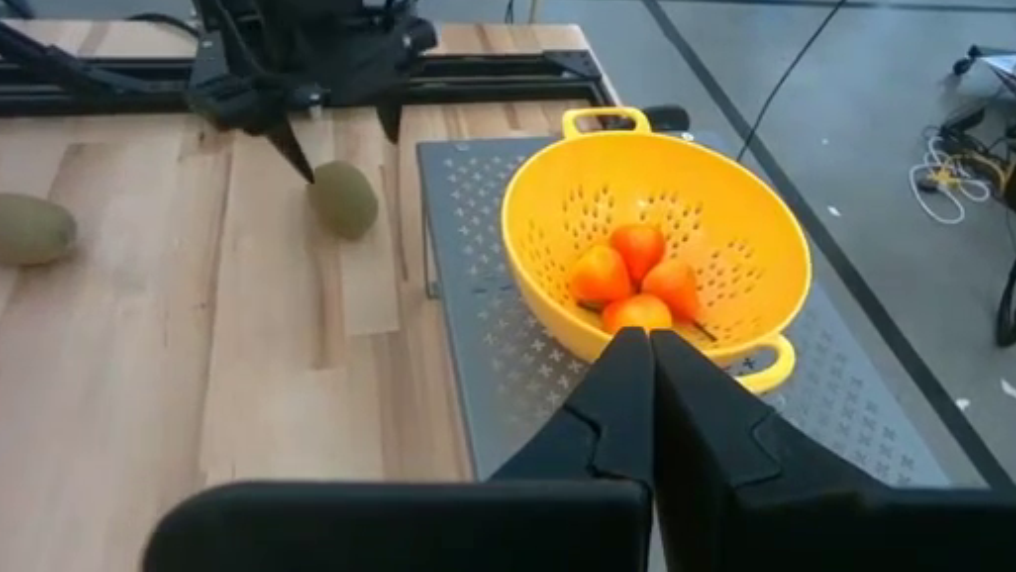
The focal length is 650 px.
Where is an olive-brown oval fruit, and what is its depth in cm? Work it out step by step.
Position in the image: (20, 228)
Edges: (21, 194), (21, 264)
Apparent size = 264 - 194 = 70 px
Physical size ≈ 5.2 cm
Distance from the camera = focal length × physical size / apparent size = 650 × 5.2 / 70 = 48.3 cm
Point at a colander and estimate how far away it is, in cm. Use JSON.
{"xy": [610, 179], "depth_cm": 37.5}
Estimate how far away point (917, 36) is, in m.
3.264
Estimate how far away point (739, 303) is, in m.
0.344
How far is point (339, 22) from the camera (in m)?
0.415
